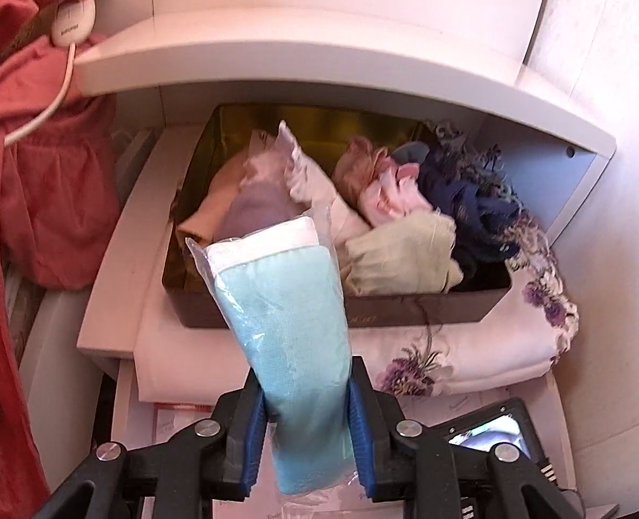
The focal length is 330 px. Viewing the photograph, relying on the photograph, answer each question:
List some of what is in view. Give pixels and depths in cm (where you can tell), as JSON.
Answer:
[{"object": "cable", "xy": [73, 19]}, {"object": "clear plastic bag", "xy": [288, 311]}, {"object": "dark brown box", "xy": [422, 313], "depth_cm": 25.0}, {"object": "white shelf board", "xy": [314, 48], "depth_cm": 19.2}]

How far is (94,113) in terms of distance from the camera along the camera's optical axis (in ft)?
0.806

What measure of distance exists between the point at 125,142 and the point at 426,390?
523 millimetres

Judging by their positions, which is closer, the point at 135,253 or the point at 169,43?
the point at 169,43

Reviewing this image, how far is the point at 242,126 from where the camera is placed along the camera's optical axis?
0.401 meters

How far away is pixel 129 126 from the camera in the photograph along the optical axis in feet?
1.412

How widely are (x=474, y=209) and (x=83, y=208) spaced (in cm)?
34.8

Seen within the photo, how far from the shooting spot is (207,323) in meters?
0.236

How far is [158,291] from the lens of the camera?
0.847 feet

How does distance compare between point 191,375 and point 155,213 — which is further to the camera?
point 155,213

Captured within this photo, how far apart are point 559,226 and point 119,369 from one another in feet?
1.726

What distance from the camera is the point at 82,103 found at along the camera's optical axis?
0.225 metres

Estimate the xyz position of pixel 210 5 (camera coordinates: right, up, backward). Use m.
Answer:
(-0.129, 0.315, -0.301)

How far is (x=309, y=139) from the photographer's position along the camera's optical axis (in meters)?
0.426

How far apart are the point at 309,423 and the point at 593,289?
1.321 feet

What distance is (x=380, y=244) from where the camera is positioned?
8.81 inches

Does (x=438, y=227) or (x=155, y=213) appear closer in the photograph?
(x=438, y=227)

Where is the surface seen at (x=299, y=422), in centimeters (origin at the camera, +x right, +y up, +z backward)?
(-0.6, -5.4, -10.1)
